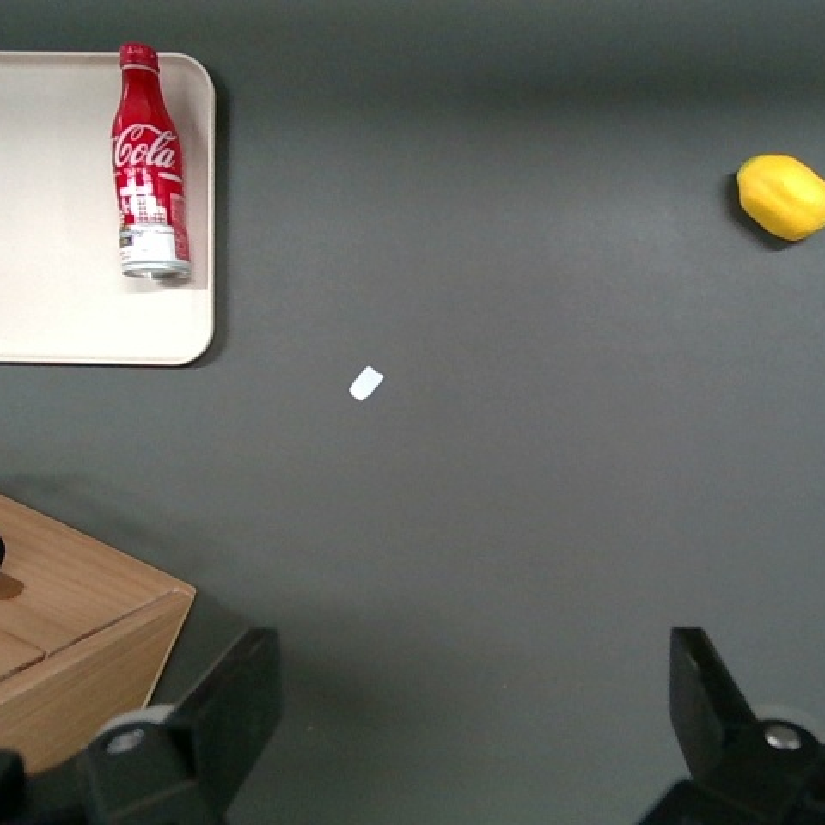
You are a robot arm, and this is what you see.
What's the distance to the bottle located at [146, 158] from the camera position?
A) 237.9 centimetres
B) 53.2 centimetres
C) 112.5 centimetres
B
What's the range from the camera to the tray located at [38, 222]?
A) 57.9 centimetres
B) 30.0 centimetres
A
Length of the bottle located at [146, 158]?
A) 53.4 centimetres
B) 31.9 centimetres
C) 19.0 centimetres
C
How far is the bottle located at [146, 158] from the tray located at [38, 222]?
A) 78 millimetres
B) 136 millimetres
B
